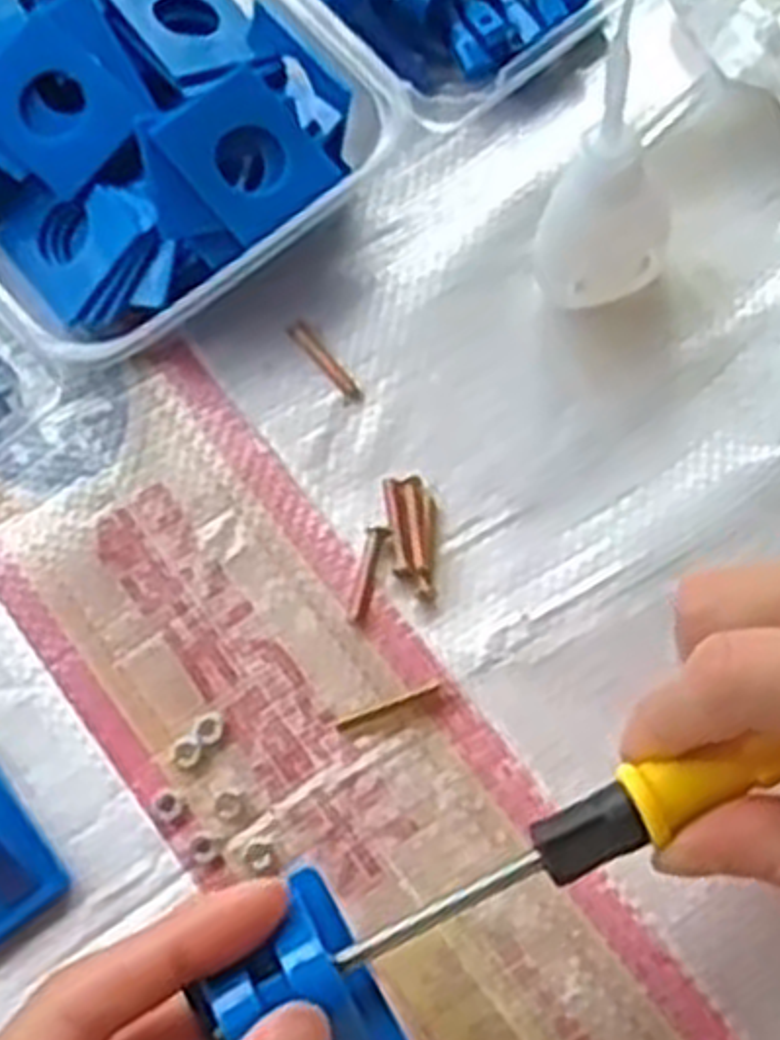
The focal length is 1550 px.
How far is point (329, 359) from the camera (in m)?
0.395
